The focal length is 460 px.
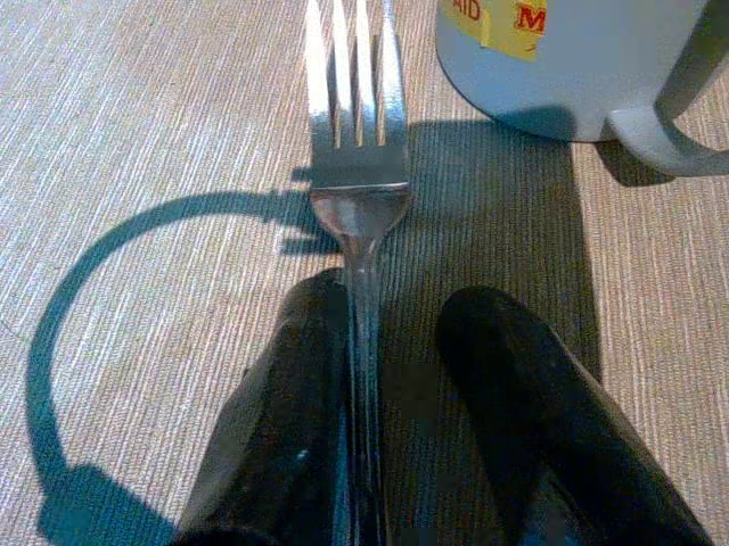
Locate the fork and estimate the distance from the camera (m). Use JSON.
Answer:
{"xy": [354, 126], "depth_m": 0.127}

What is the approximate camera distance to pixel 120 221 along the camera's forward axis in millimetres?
116

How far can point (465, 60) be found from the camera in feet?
0.384

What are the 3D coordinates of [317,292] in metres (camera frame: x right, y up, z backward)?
(-0.011, -0.005, -0.104)

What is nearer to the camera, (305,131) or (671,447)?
(671,447)

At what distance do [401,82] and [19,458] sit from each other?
12.7 centimetres

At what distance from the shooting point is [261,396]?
67 millimetres

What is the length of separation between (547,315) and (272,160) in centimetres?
7.8

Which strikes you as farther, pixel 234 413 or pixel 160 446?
pixel 160 446

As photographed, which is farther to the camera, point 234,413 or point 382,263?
point 382,263

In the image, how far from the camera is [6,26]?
15.2 cm

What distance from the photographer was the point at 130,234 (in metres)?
0.114

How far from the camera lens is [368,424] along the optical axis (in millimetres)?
95

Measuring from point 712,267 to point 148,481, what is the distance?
12.7 centimetres

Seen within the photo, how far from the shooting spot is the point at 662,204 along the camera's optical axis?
0.112 m

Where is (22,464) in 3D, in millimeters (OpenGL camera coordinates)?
(-70, -40, -93)

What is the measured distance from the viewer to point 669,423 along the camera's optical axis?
0.090 metres

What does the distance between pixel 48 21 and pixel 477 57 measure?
142 millimetres
